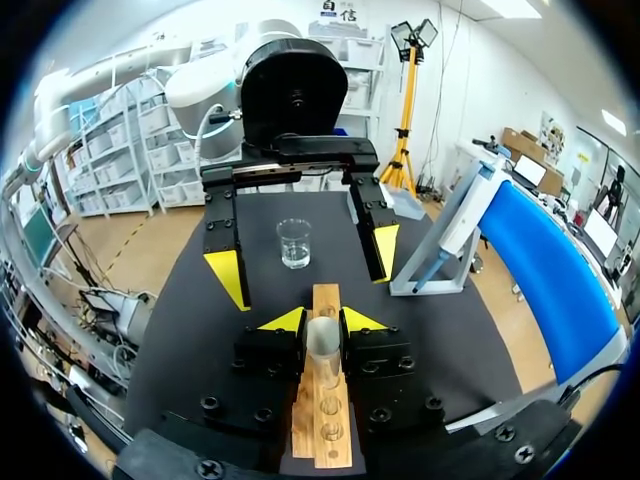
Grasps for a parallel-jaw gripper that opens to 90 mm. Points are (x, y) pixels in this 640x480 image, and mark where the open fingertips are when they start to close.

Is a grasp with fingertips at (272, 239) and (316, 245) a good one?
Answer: Yes

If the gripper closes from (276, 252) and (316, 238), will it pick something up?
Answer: Yes

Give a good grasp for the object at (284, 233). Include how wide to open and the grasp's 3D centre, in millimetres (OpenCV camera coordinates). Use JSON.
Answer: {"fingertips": [[273, 242], [316, 239]], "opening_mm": 85, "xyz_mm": [-58, 15, 413]}

